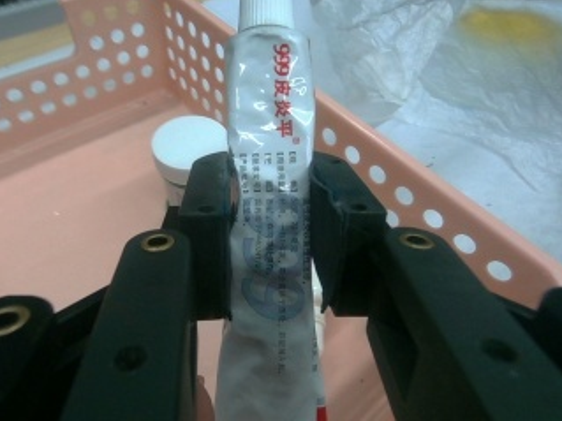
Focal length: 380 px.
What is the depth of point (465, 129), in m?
0.288
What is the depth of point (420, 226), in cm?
16.2
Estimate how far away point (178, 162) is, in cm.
18.7
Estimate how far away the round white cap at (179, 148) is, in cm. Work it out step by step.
Physical size ~ 4.0 cm
Edges: (156, 168), (213, 121)
Size in pixels = sqrt((213 - 156)**2 + (168 - 121)**2) = 74 px
Depth = focal length * physical size / size in pixels = 380 * 4.0 / 74 = 20.5 cm
